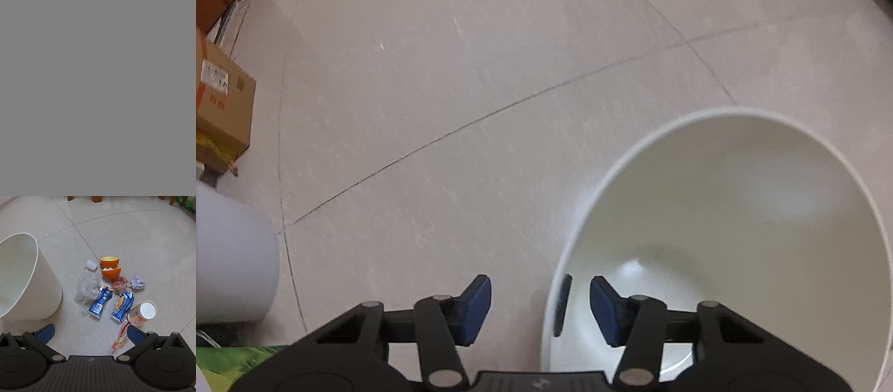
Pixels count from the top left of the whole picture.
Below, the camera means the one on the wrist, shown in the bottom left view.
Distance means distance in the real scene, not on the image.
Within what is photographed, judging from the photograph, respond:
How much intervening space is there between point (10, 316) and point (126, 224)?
722 mm

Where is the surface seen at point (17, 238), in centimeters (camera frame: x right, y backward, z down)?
(-23.1, -23.5, -16.7)

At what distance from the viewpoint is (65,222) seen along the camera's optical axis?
1.930 ft

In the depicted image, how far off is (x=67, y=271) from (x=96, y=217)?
16.77 inches

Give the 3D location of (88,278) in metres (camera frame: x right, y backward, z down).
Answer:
(-0.030, -0.358, -0.051)

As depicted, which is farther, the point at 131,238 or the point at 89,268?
the point at 131,238

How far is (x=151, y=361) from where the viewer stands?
5.0 cm

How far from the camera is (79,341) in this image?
0.408 metres

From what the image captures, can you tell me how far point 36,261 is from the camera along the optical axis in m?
0.196

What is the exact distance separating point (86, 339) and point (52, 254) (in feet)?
1.436

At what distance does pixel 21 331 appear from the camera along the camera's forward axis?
406 millimetres

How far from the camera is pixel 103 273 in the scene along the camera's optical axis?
1.452 ft

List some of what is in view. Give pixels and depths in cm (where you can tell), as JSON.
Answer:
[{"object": "thin clear wrapper", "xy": [120, 339]}, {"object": "bin", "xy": [47, 292], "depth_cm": 28.2}, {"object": "red wrapper", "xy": [118, 283], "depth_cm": 43.3}, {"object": "small white cup", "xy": [90, 265], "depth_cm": 46.2}, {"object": "lidded cup", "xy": [143, 313], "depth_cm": 30.4}]

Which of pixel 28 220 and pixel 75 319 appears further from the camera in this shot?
pixel 28 220

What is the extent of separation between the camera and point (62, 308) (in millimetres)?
443

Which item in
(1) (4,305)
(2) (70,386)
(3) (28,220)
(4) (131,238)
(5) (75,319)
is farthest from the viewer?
(3) (28,220)

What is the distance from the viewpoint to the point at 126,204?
0.664 m

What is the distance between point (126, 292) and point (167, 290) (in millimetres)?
232
